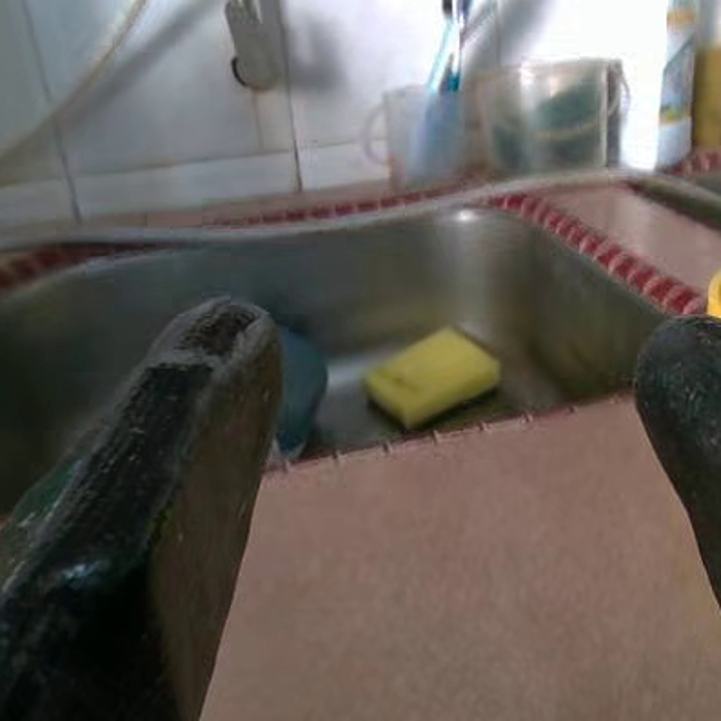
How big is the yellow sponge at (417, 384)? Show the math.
True size ≈ 9.5 cm
Edge pixels: (379, 404), (483, 352)
Size in pixels = √((483 - 379)² + (404 - 352)²) = 116 px
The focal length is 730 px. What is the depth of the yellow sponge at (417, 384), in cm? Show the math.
Distance from the camera = focal length · true size / size in pixels = 730 · 9.5 / 116 = 59.8 cm
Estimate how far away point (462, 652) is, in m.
0.191
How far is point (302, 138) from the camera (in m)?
0.630
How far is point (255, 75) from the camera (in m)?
0.534
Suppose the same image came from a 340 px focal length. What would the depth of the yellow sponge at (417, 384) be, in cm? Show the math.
Distance from the camera = focal length · true size / size in pixels = 340 · 9.5 / 116 = 27.8 cm
